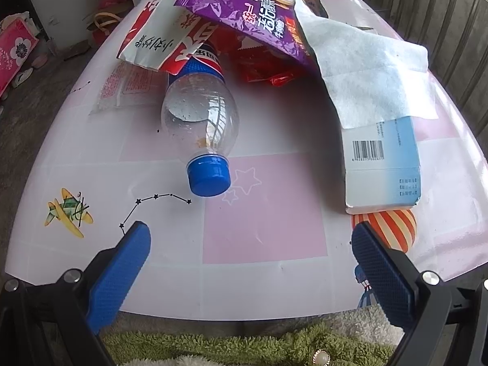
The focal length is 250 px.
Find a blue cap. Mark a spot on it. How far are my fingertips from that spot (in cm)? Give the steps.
Where the fingertips would meet: pixel (248, 221), depth ≈ 13.1 cm
Blue cap: pixel (208, 172), depth ≈ 17.0 cm
Forward = object depth - fingertip depth = 17.0 - 13.1 = 3.9 cm
Right of the fingertips ≈ -2.7 cm
Down from the fingertips ≈ -2.4 cm
Total distance = √(forward² + right² + down²) = √(3.9² + (-2.7)² + (-2.4)²) = 5.3 cm
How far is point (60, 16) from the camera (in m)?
1.32
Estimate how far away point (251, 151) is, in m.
0.24
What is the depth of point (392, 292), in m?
0.07
